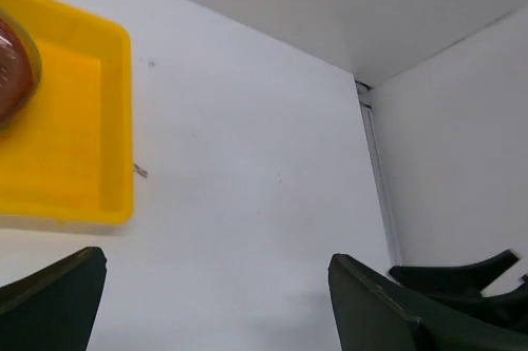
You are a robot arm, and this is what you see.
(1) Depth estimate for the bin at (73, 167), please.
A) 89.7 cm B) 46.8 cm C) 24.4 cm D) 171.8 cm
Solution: B
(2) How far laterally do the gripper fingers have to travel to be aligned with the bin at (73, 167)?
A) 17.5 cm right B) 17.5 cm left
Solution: B
